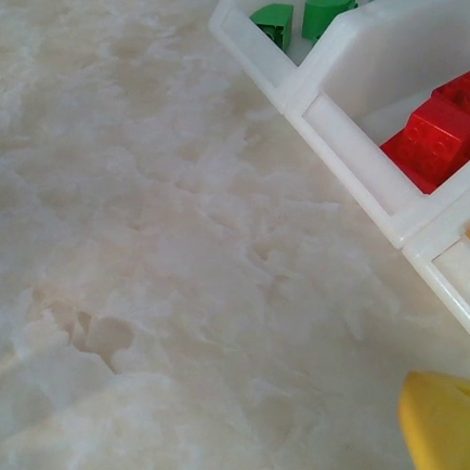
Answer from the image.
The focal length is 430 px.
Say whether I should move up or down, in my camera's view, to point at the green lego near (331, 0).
up
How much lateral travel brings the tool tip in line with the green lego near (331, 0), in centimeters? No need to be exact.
right by 12cm
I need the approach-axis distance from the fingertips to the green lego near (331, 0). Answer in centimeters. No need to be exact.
approximately 32cm
